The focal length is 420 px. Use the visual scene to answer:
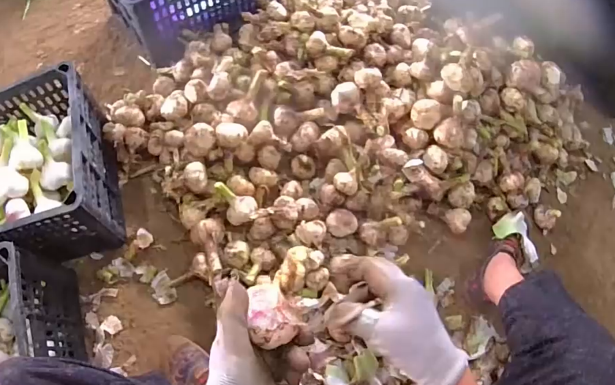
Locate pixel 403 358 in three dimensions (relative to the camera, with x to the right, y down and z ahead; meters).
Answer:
(0.085, 0.135, 0.324)

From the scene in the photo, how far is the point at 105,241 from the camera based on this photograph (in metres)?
0.703

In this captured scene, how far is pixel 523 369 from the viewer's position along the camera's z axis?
1.376 feet

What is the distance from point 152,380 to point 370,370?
363mm

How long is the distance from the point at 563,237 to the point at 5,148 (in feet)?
3.896

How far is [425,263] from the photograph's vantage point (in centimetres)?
79.0

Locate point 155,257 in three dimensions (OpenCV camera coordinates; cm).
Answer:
(-28.2, 11.7, 73.4)

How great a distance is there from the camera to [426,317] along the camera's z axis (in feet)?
1.100

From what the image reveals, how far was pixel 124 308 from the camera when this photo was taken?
69.3 centimetres

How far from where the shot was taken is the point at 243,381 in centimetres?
31.7

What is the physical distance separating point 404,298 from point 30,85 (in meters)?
0.698

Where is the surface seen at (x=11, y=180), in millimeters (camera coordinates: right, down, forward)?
(-468, -38, 548)

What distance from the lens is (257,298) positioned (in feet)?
1.170

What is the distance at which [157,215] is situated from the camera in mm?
773

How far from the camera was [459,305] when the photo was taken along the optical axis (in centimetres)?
76.3
